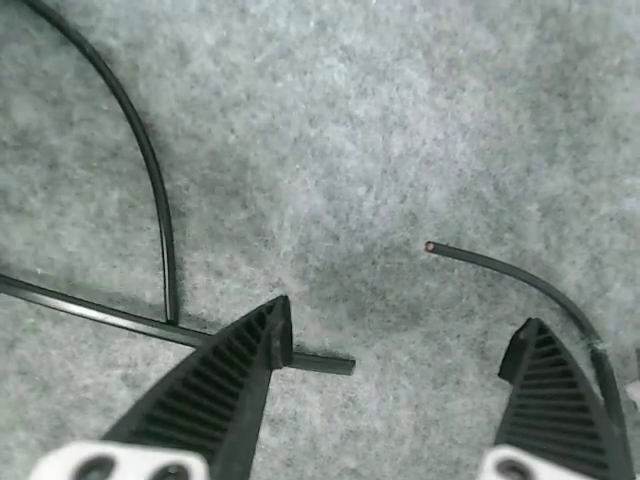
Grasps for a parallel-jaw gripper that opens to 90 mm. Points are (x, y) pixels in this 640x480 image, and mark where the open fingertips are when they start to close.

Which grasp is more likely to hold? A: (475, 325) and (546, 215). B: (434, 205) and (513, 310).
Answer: A

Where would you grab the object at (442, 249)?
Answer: [[493, 308], [531, 234]]

